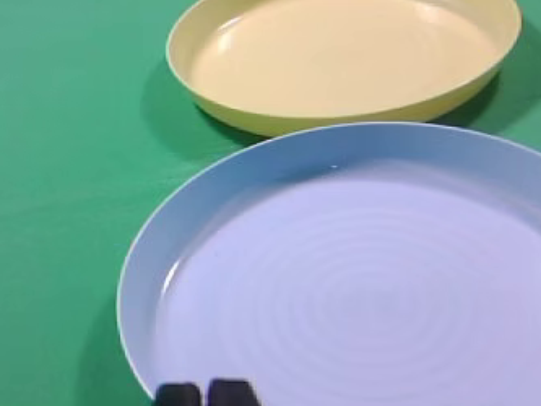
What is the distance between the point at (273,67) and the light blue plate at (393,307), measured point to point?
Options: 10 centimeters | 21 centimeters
21 centimeters
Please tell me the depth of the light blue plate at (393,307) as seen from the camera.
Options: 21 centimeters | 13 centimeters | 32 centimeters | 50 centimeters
32 centimeters
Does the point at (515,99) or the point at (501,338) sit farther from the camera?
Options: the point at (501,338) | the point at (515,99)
the point at (515,99)
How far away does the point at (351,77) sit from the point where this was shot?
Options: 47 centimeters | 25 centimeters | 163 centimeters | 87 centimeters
47 centimeters
